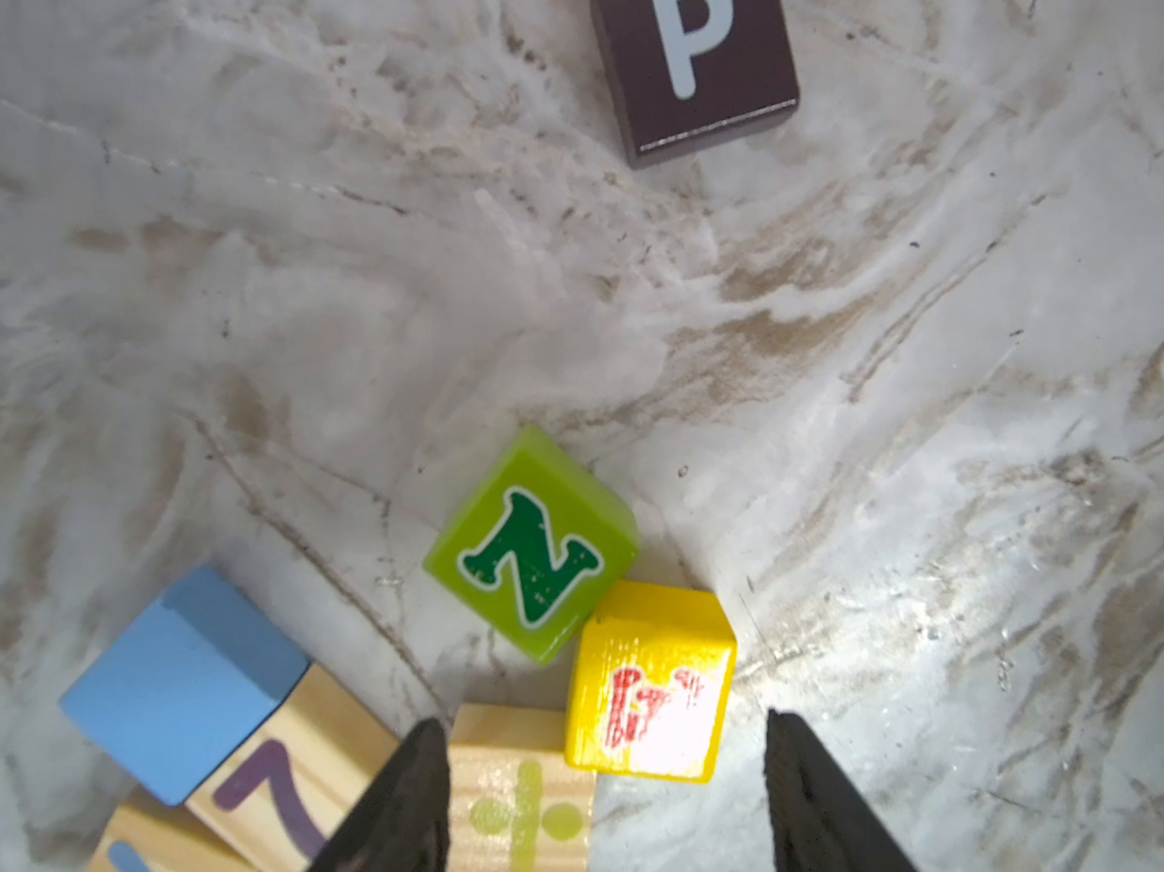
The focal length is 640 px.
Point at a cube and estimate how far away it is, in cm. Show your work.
Pixel: (691, 27)
Opposite edges: (605, 65), (784, 21)
Size in the image = sqrt((784 - 605)^2 + (65 - 21)^2) = 184 px
Physical size: about 3.1 cm
Distance from the camera = focal length * physical size / size in the image = 640 * 3.1 / 184 = 10.8 cm
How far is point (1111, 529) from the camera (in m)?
0.14
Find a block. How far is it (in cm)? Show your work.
Pixel: (533, 549)
Opposite edges: (475, 494), (600, 597)
Size in the image = sqrt((600 - 475)^2 + (597 - 494)^2) = 162 px
Physical size: about 2.9 cm
Distance from the camera = focal length * physical size / size in the image = 640 * 2.9 / 162 = 11.5 cm
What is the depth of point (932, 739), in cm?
14.3
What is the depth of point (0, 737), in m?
0.13
